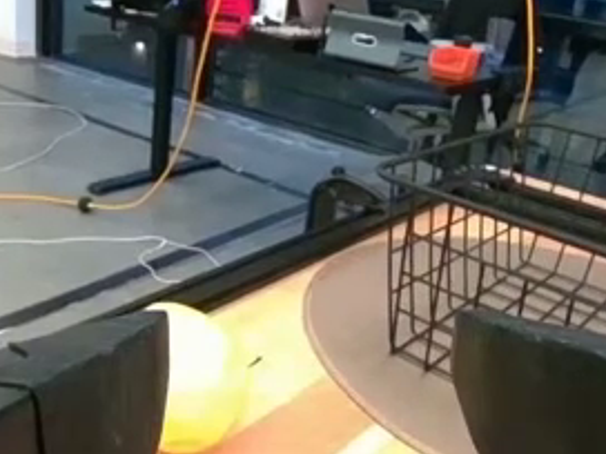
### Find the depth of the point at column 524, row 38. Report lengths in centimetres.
293.7cm

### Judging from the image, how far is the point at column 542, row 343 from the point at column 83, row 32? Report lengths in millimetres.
5188mm

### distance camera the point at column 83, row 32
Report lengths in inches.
191.0in

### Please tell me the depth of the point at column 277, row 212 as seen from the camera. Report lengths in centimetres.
322.5cm

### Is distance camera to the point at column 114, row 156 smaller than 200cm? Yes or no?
no

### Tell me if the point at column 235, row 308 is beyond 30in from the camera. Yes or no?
no

